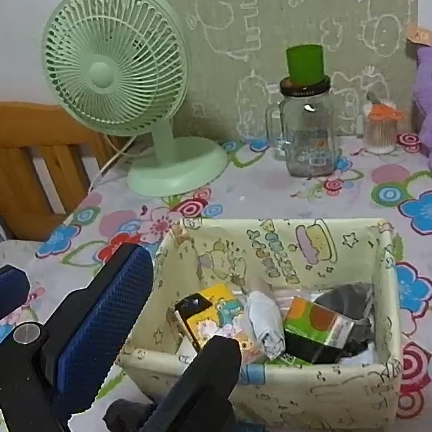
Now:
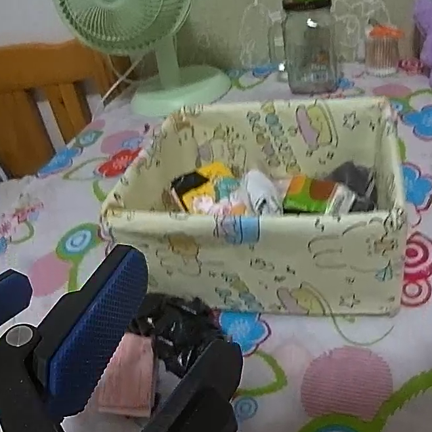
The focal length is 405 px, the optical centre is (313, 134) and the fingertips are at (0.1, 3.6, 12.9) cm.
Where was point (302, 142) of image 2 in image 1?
[302, 257]
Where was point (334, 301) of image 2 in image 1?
[333, 421]
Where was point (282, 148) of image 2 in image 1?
[282, 261]
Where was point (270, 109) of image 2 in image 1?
[269, 227]
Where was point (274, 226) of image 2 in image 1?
[278, 376]
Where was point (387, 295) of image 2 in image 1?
[382, 417]
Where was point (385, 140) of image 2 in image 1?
[384, 274]
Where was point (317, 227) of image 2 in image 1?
[319, 378]
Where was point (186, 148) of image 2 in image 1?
[187, 260]
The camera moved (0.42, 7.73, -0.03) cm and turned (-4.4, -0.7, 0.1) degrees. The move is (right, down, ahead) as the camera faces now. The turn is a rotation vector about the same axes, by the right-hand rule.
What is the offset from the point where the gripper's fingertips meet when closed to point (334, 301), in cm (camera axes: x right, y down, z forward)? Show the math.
Same point in image 1: (333, 421)
Lens distortion: too large to triangulate
Estimated depth ≈ 25.4 cm
Right of the camera ≈ 1.4 cm
Down from the camera ≈ 11.2 cm
From the fingertips = (right, down, depth) − fingertips = (1.4, 11.2, 25.4) − (0.1, 3.6, 12.9) = (1.3, 7.6, 12.5) cm
Between the fingers? no
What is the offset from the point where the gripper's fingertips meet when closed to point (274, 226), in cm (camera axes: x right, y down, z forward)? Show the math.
Same point in image 1: (278, 376)
Lens distortion: too large to triangulate
Estimated depth ≈ 22.0 cm
Right of the camera = (x − centre x) × depth ÷ focal length = (274 − 313) × 22.0 ÷ 405 = -2.1 cm
Down from the camera = (y − centre y) × depth ÷ focal length = (226 − 134) × 22.0 ÷ 405 = 5.0 cm
From the fingertips = (right, down, depth) − fingertips = (-2.1, 5.0, 22.0) − (0.1, 3.6, 12.9) = (-2.2, 1.4, 9.1) cm
Between the fingers? no
